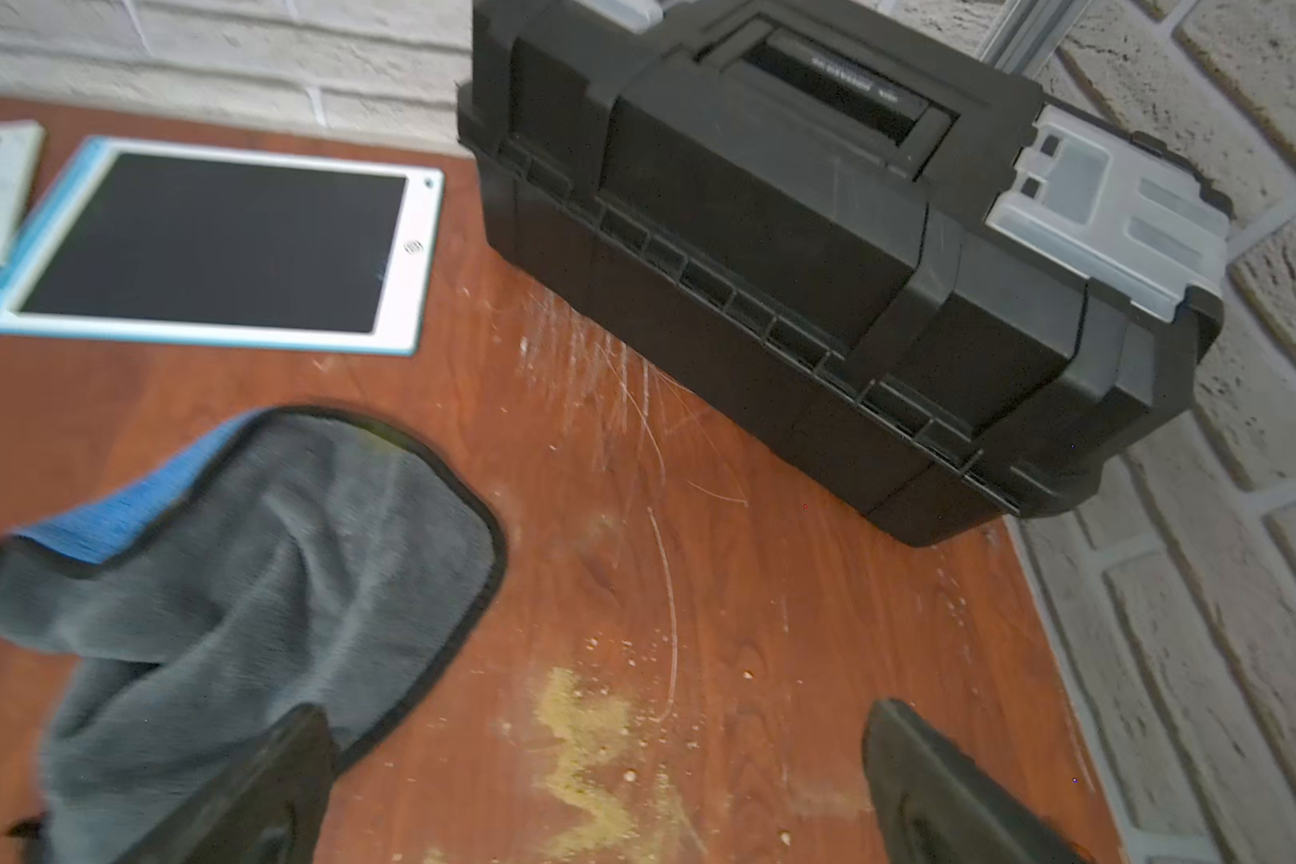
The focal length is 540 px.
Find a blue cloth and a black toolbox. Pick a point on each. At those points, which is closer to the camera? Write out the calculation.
Blue cloth: pixel (101, 528), depth ≈ 27.5 cm
Black toolbox: pixel (903, 261), depth ≈ 23.0 cm
Depths: 23.0 < 27.5
Closer: black toolbox
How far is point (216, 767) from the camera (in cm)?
23.9
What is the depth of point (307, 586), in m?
0.28
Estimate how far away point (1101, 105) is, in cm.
33.4
